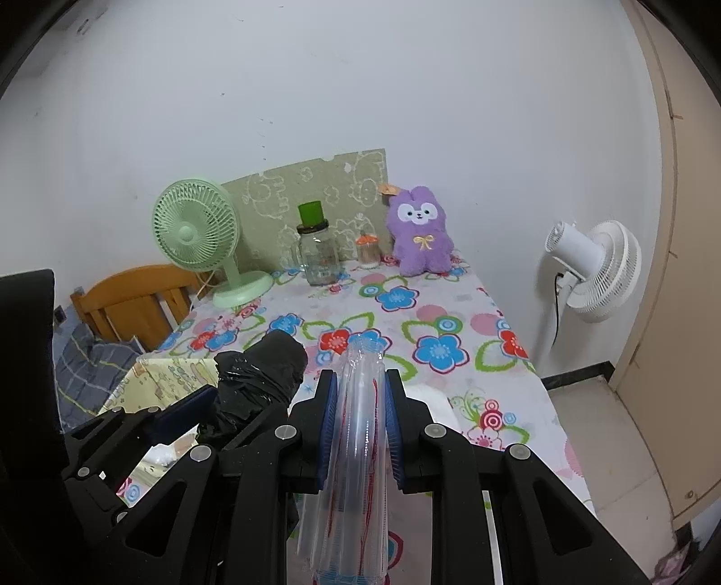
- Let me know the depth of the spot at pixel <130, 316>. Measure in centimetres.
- 85.6 cm
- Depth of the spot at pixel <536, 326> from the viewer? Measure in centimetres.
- 84.1 cm
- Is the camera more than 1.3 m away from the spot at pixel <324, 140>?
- No
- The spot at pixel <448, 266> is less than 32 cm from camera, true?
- No
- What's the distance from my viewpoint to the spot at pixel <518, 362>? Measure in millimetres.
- 333 mm
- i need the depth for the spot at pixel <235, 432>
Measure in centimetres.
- 12.9 cm
